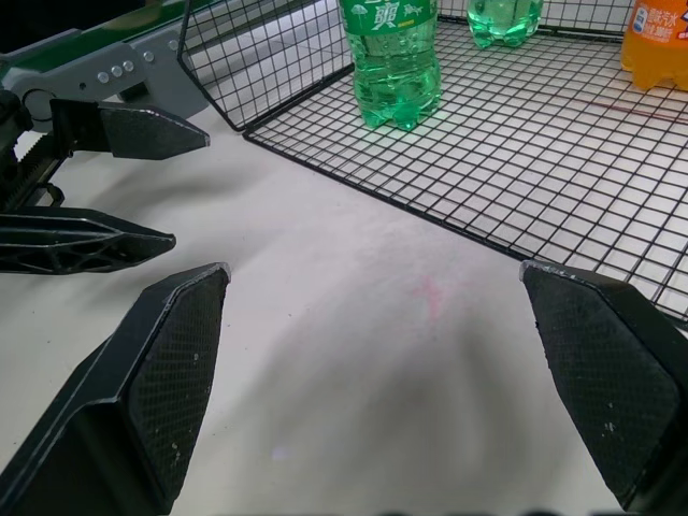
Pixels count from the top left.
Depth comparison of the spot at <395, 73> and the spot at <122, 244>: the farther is the spot at <395, 73>.
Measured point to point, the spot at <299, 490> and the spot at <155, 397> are 97 mm apart.
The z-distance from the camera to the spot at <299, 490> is 141 mm.
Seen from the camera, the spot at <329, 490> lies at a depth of 140 mm.
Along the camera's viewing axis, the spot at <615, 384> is 69 mm out.
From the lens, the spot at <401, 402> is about 158 mm away.
